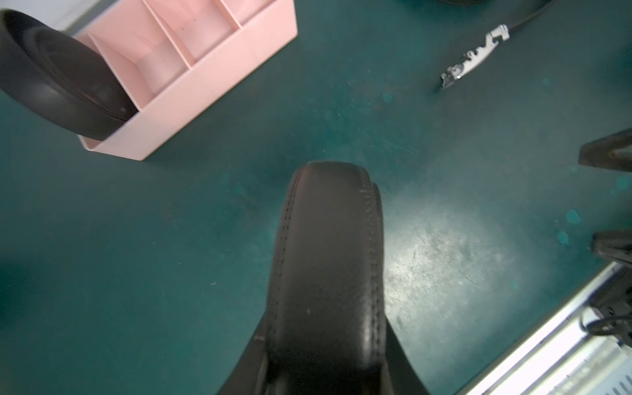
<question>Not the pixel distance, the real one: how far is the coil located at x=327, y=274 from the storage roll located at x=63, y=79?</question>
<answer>About 0.304 m</answer>
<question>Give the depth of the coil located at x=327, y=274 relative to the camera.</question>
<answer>About 0.067 m</answer>
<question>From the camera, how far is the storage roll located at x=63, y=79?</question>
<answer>About 0.207 m</answer>
